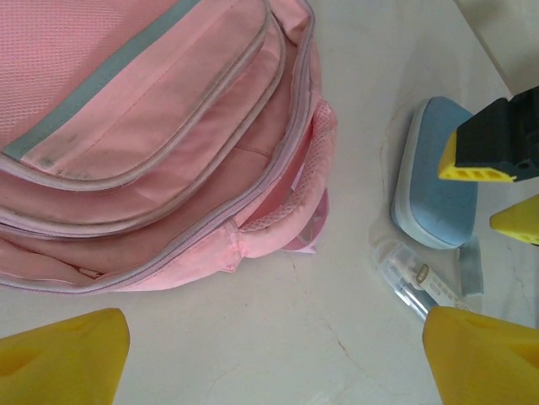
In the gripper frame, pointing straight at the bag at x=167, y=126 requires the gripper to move up.
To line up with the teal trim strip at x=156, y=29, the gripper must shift left.
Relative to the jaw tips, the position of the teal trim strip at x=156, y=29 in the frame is higher.
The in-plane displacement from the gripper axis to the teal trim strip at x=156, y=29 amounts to 7.3 centimeters to the left and 8.0 centimeters up.
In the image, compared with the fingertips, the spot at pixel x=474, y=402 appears lower.
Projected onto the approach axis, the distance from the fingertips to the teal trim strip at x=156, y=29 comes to 16.0 centimeters.
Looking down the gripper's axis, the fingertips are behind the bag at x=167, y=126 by 12.4 centimeters.
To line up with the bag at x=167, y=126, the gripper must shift left.
